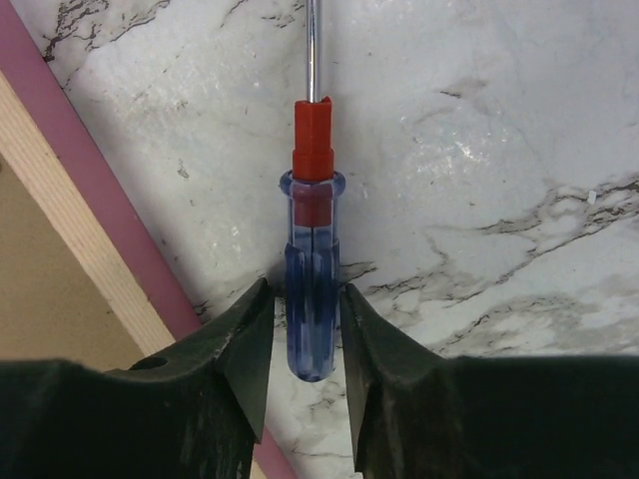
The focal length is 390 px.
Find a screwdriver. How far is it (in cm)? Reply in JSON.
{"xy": [312, 187], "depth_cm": 12.1}
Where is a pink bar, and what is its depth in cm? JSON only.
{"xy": [23, 65], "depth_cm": 11.1}
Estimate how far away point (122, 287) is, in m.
0.131
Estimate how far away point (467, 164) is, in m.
0.131
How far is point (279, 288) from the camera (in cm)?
15.3
